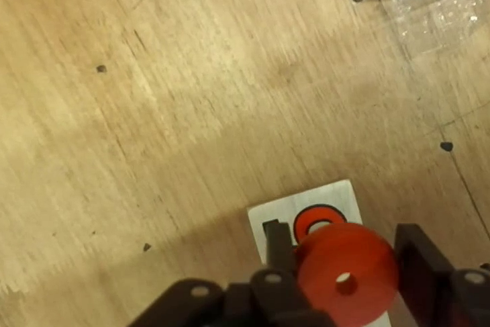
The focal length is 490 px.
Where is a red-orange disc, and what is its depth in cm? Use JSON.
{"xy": [344, 256], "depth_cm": 16.1}
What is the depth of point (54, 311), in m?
0.255
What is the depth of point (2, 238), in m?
0.252
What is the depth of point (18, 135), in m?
0.247
